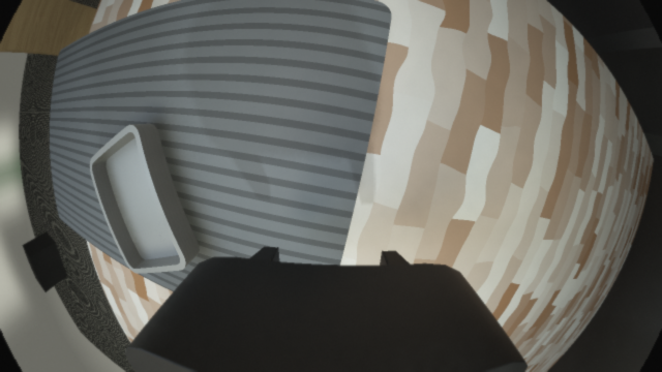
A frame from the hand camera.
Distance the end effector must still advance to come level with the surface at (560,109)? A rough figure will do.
0.02 m.
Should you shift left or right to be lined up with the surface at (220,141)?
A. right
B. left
B.
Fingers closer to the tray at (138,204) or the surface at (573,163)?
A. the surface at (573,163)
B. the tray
B.
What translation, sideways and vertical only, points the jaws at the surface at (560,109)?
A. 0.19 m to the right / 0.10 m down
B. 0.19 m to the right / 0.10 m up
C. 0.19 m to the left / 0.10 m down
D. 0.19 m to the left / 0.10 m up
B.
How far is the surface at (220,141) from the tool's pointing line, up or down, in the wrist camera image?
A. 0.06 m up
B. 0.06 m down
A.
